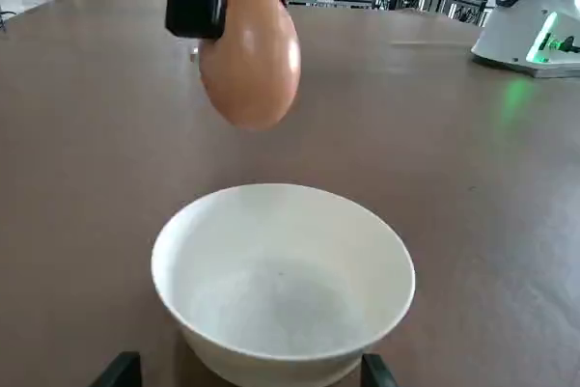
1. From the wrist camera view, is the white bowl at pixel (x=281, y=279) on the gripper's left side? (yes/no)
No
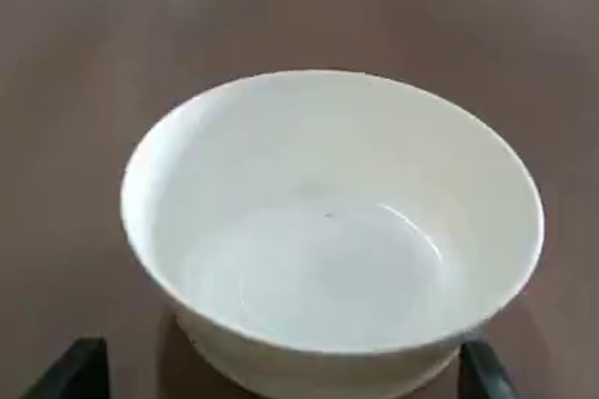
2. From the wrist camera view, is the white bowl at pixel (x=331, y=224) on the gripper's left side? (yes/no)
No
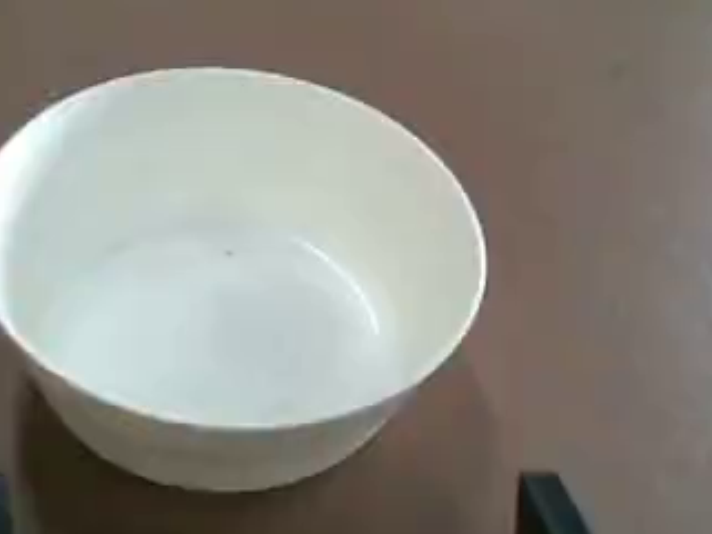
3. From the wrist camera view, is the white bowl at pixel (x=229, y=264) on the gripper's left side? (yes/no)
Yes
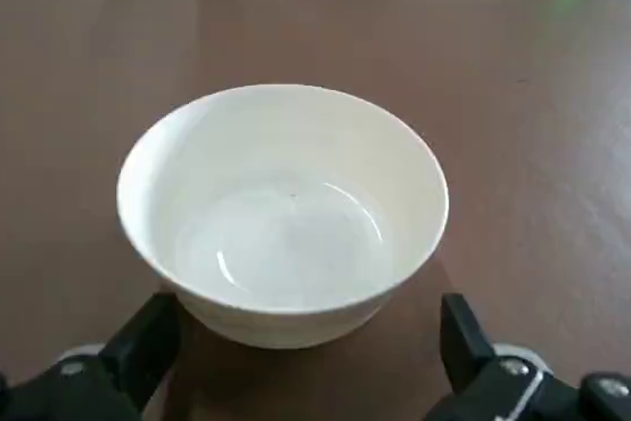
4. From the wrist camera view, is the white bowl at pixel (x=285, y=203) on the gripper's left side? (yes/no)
Yes
